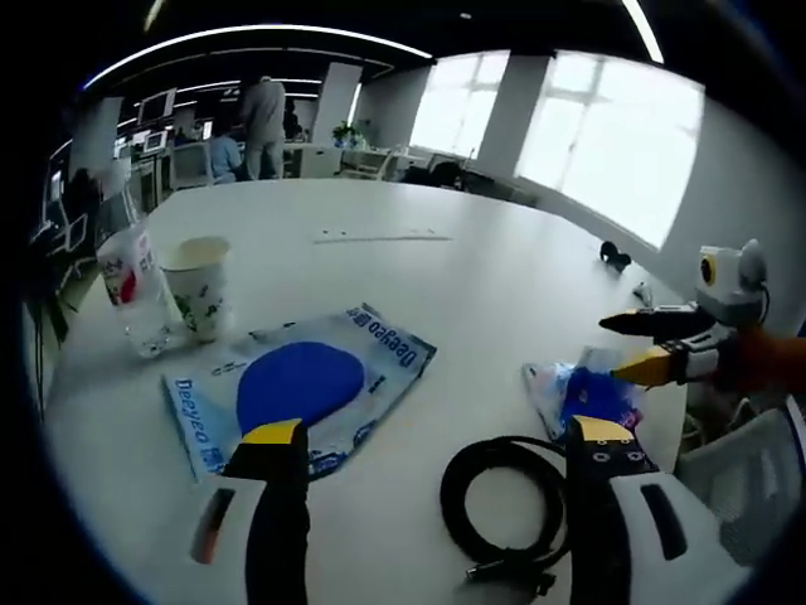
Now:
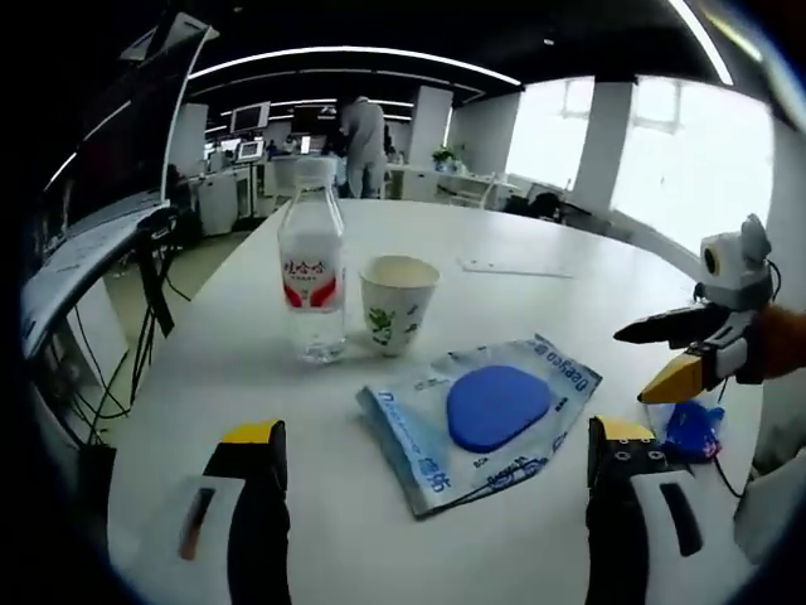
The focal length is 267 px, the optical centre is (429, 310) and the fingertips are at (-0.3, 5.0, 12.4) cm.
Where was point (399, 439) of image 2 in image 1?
[183, 429]
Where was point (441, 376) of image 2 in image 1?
[240, 359]
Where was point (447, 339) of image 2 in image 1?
[264, 318]
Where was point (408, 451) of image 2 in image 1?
[190, 441]
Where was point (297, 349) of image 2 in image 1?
[134, 346]
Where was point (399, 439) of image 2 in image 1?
[184, 428]
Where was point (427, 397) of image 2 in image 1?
[223, 383]
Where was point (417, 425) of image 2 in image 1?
[210, 413]
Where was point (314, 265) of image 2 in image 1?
[115, 262]
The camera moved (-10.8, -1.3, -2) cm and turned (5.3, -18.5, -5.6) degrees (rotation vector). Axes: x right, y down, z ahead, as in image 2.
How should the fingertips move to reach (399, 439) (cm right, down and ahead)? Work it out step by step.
In image 1: (183, 429)
Lens distortion: too large to triangulate
Estimated depth ≈ 16.6 cm
Right of the camera ≈ -2.0 cm
Down from the camera ≈ 8.8 cm
Offset = (right, down, depth) − fingertips = (-2.0, 8.8, 16.6) − (-0.3, 5.0, 12.4) = (-1.7, 3.8, 4.2) cm
Is that point where the fingertips would close? no
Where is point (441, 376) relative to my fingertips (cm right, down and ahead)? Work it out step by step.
In image 1: (240, 359)
Lens distortion: too large to triangulate
Estimated depth ≈ 23.5 cm
Right of the camera = (x − centre x) × depth ÷ focal length = (441 − 429) × 23.5 ÷ 267 = 1.1 cm
Down from the camera = (y − centre y) × depth ÷ focal length = (376 − 310) × 23.5 ÷ 267 = 5.8 cm
Offset = (right, down, depth) − fingertips = (1.1, 5.8, 23.5) − (-0.3, 5.0, 12.4) = (1.4, 0.8, 11.1) cm
Is that point where the fingertips would close? no
